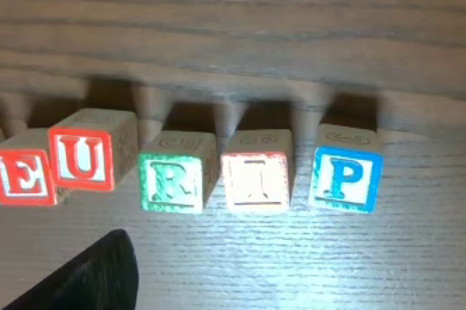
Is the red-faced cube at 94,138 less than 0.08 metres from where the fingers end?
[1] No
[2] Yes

[1]

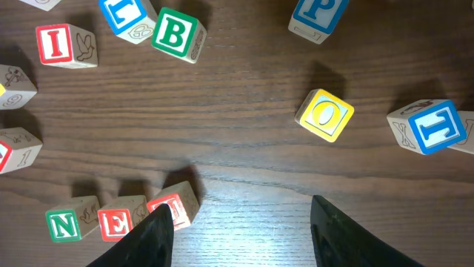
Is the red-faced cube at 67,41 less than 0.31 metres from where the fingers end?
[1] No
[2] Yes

[2]

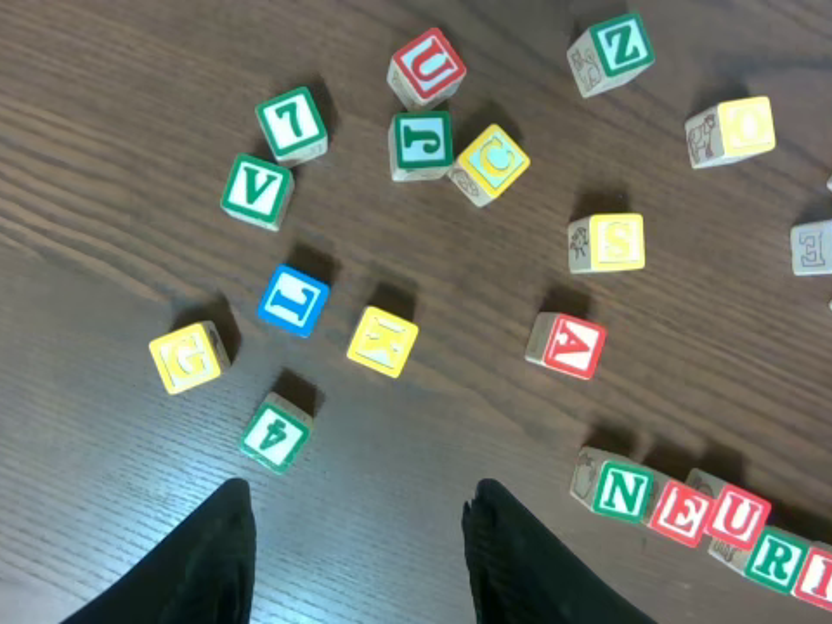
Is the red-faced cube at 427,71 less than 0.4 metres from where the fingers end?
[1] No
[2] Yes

[2]

